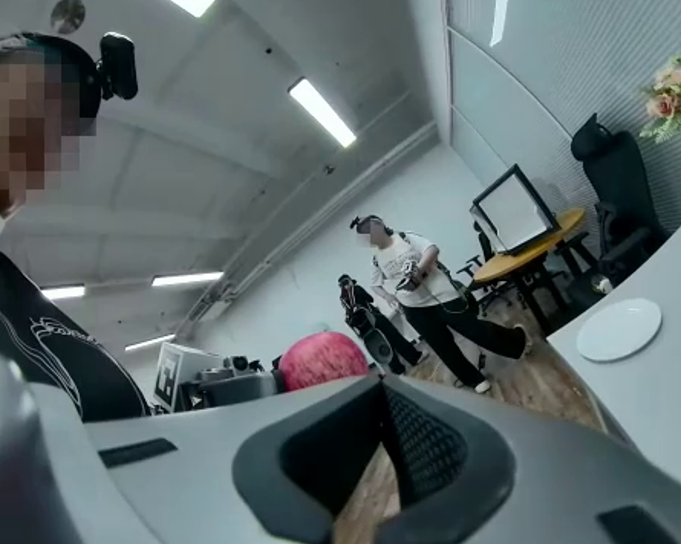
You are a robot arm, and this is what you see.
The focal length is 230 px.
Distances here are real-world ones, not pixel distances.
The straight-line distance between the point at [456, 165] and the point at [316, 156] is 2.46 m.
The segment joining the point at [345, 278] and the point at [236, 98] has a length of 2.71 m.
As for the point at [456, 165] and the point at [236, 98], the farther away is the point at [456, 165].
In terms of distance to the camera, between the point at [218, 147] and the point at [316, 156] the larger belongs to the point at [316, 156].
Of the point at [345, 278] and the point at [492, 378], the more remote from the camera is the point at [345, 278].
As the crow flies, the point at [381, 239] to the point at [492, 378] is 1.49 m.
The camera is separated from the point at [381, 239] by 1.84 m.
